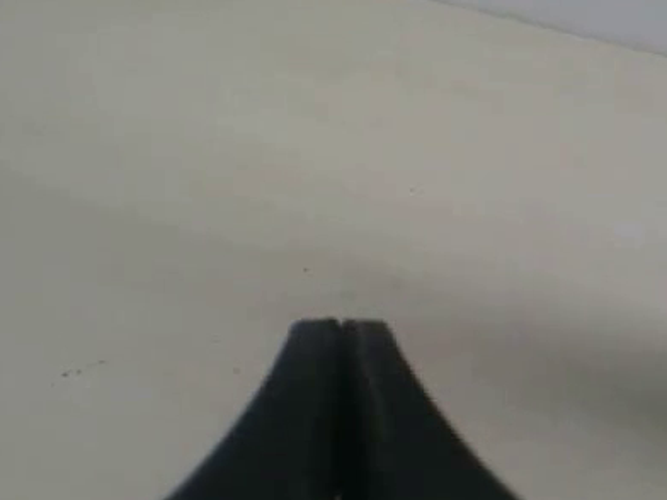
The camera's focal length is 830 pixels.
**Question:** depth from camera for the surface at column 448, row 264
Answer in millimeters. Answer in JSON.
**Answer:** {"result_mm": 416}

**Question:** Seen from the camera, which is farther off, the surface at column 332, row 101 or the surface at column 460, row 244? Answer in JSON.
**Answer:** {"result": "surface at column 332, row 101"}

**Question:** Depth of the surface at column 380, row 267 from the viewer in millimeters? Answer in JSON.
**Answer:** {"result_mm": 405}

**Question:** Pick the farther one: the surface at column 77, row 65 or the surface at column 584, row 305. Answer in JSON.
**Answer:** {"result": "surface at column 77, row 65"}

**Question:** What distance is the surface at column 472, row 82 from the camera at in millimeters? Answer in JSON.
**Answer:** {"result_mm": 563}

